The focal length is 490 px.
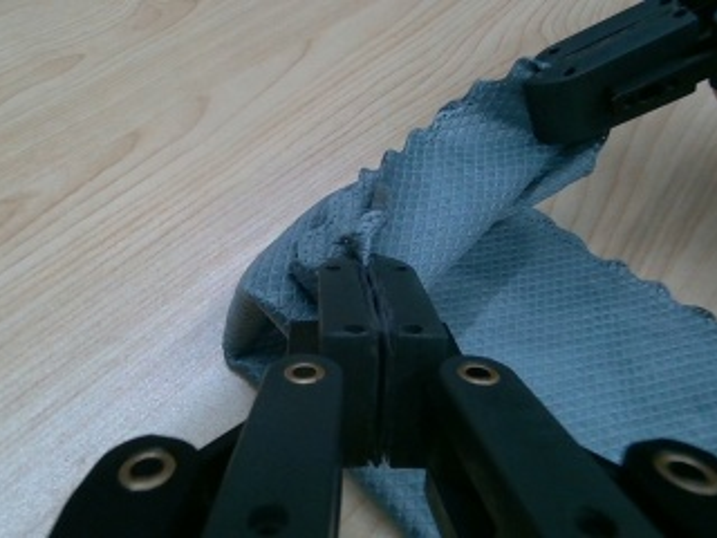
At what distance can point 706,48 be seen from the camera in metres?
0.128

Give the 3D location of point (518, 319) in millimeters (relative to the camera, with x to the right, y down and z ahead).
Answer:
(50, 16, 158)

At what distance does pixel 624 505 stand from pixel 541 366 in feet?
0.330

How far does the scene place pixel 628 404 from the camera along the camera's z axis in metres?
0.139

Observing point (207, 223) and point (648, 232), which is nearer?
point (207, 223)

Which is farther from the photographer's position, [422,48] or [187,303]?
[422,48]

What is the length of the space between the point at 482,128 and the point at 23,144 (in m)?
0.164

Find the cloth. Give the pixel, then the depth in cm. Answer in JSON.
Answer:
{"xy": [556, 326], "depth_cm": 15.7}

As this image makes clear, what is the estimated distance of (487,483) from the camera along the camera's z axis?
0.056 m

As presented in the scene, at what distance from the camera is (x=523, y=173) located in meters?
0.134

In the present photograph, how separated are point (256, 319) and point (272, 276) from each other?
13 millimetres

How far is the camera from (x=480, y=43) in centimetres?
25.1

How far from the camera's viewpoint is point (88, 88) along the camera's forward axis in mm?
193

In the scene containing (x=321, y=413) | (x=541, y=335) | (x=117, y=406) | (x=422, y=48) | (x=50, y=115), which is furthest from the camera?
(x=422, y=48)

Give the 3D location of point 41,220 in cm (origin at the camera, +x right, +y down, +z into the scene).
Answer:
(-10.7, -1.6, 15.5)

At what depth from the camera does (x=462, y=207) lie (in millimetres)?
120

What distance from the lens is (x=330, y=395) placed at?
0.217 ft

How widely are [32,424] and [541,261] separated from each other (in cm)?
16.1
